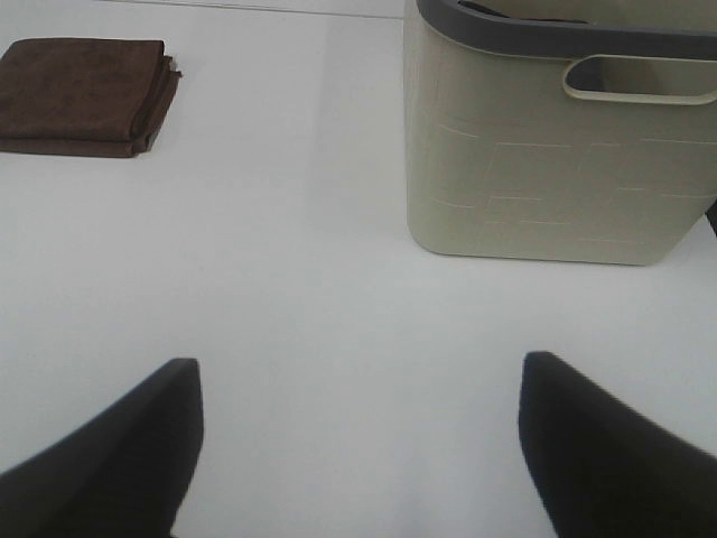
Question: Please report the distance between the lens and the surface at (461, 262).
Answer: ~45.1 cm

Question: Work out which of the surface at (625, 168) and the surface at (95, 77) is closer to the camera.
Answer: The surface at (625, 168)

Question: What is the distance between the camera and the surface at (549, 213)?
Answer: ~40.1 cm

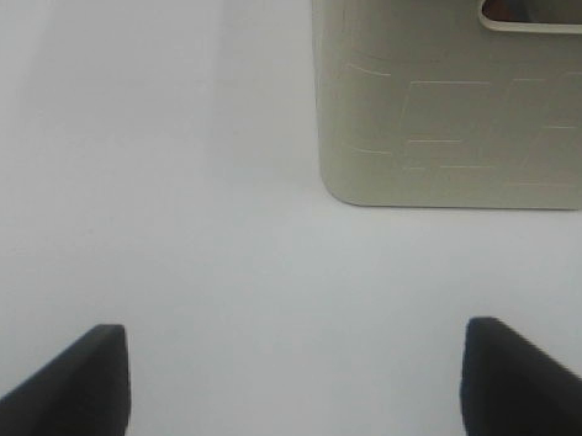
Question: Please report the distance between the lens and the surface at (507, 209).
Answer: ~45.8 cm

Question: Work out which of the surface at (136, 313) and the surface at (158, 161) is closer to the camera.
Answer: The surface at (136, 313)

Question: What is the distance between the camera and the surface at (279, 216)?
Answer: ~44.9 cm

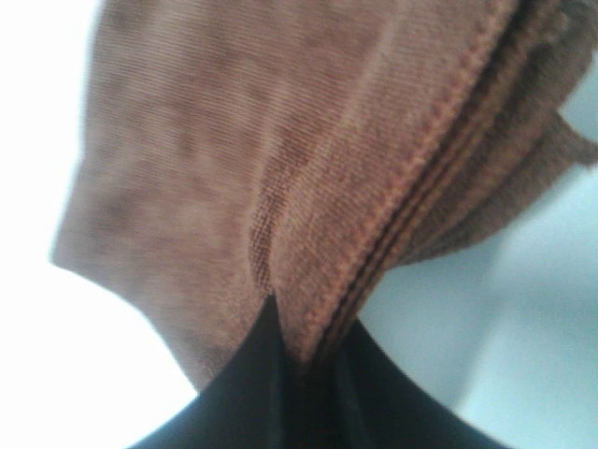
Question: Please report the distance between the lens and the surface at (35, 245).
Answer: ~26.3 cm

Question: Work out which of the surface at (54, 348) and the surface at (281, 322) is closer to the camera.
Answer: The surface at (281, 322)

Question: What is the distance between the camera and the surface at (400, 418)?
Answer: ~6.7 cm

